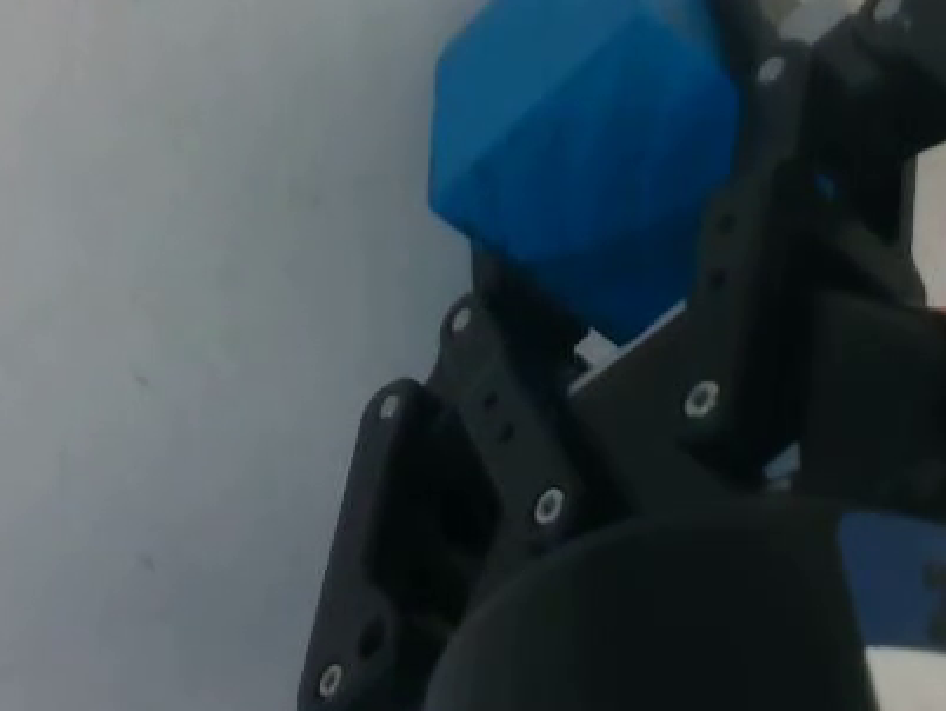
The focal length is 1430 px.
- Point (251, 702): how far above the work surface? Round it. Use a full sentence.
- Point (251, 702) is 0 centimetres above the work surface.
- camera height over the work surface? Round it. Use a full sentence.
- The lens's height over the work surface is 26 centimetres.
